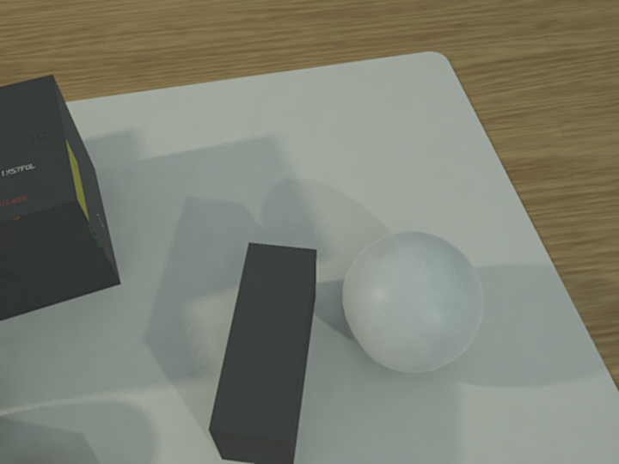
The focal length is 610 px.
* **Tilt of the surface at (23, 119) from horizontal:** 0°
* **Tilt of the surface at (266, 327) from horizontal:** 0°
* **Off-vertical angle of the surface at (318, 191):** 90°
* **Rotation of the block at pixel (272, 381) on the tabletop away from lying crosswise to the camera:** 83°
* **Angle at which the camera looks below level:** 55°
